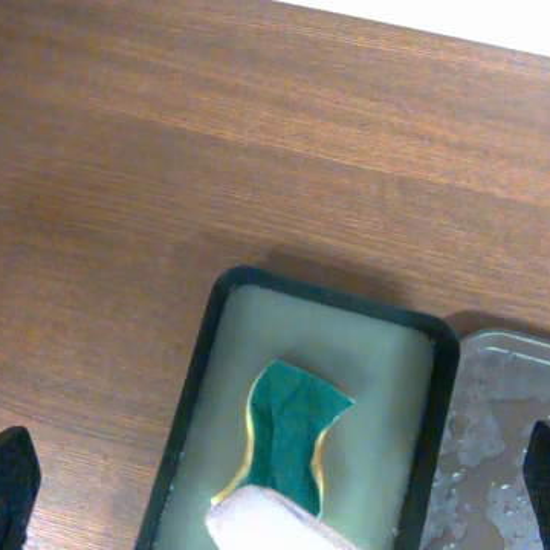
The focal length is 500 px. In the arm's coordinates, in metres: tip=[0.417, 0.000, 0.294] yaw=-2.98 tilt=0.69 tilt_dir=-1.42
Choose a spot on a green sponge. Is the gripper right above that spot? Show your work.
Green sponge: at (295, 404)
Going straight down, the gripper lands at: (279, 408)
Error right in the picture ≈ 0.012 m
Error up in the picture ≈ 0.003 m
Picture right, in the arm's axes = (cos(yaw), sin(yaw)) = (cos(-2.98), sin(-2.98)) = (-0.987, -0.161)
Picture up, in the arm's axes = (-sin(yaw), cos(yaw)) = (0.161, -0.987)
Move = error right × picture right + error up × picture up = 0.012 × (-0.987, -0.161) + 0.003 × (0.161, -0.987) = (-0.011, -0.005) m
New position = tip + move = (0.417, 0.000) + (-0.011, -0.005) = (0.406, -0.005) m
Distance to move = √((-0.011)² + (-0.005)²) = 0.012 m
Lined up (within 0.02 m)? 0.012 < 0.02, so yes
